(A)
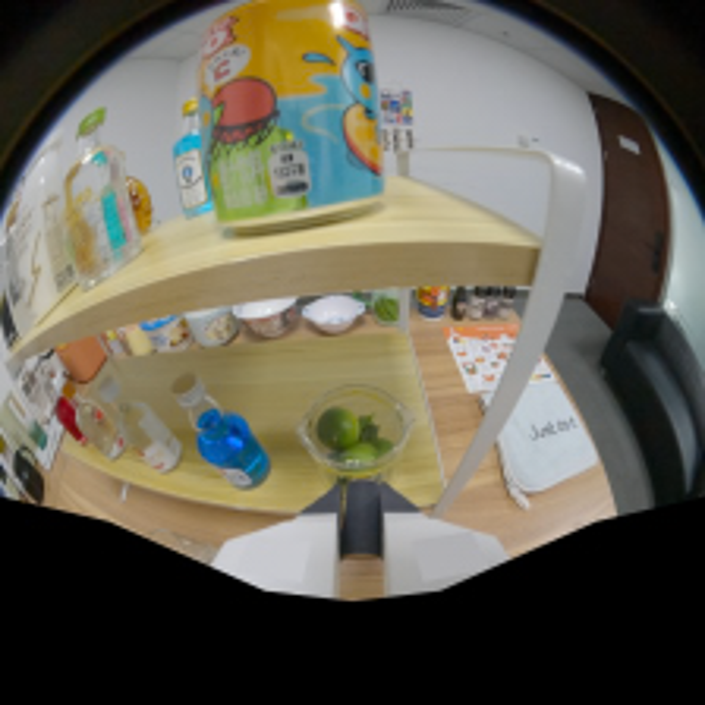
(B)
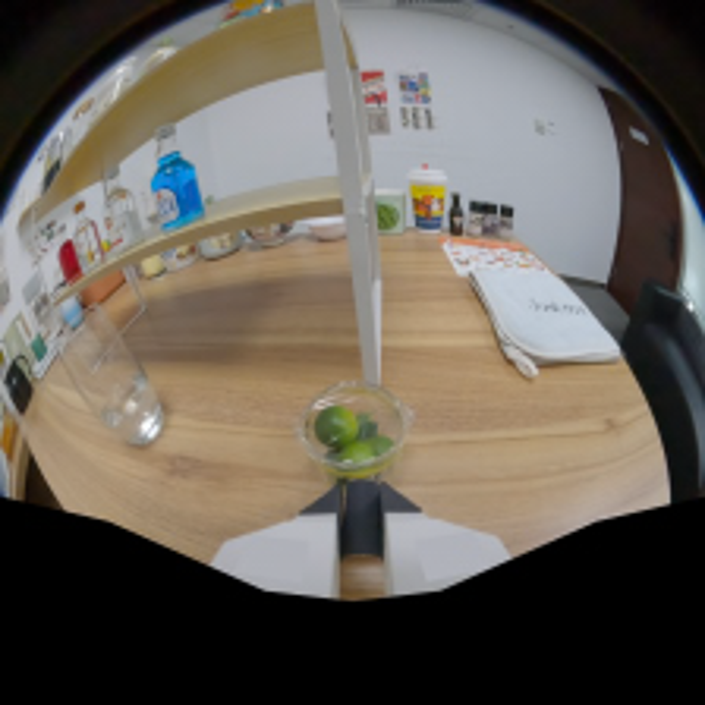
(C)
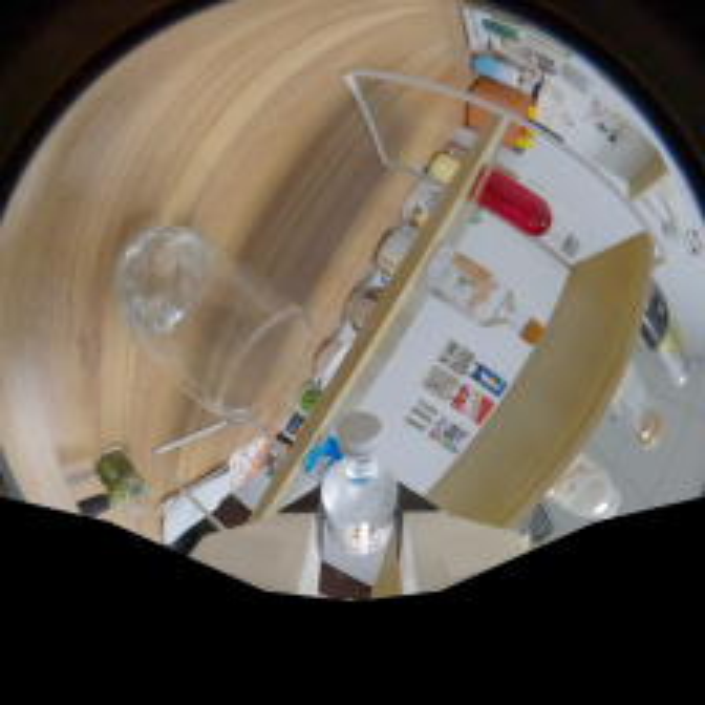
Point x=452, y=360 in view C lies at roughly 74.4 inches from the camera.
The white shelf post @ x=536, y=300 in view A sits 2.2 inches from the camera.
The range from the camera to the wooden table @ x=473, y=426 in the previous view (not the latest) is 7.8 inches.
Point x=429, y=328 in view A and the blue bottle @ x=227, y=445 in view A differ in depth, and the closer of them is the blue bottle @ x=227, y=445 in view A.
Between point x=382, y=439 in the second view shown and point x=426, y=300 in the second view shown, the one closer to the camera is point x=382, y=439 in the second view shown.
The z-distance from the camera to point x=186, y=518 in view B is 6.0 inches.
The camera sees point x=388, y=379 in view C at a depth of 80.0 inches.
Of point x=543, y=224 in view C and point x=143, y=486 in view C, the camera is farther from point x=143, y=486 in view C.
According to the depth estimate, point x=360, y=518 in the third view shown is 3.9 inches from the camera.
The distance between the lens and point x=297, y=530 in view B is 3.4 inches.
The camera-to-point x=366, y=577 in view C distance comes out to 89.8 inches.
